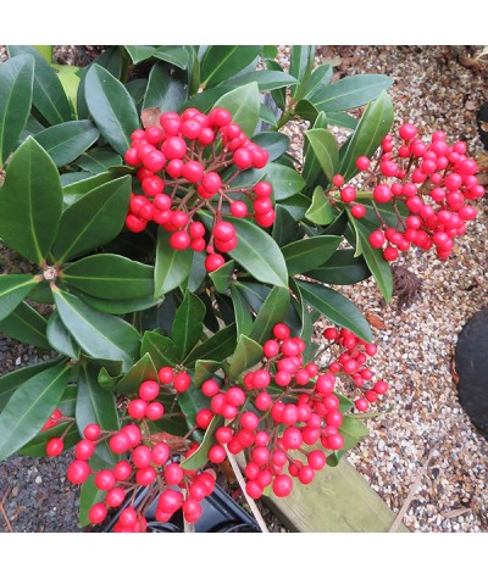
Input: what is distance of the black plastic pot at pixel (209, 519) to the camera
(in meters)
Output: 0.707 meters.
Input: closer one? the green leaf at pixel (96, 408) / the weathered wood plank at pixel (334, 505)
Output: The green leaf is closer to the camera.
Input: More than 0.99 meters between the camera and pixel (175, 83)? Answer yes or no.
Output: no
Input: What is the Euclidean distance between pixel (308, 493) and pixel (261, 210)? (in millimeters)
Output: About 345 millimeters, straight-line.
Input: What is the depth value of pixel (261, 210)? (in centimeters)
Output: Looks like 47.3 centimeters.
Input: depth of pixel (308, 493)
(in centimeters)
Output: Its depth is about 74.4 centimeters.
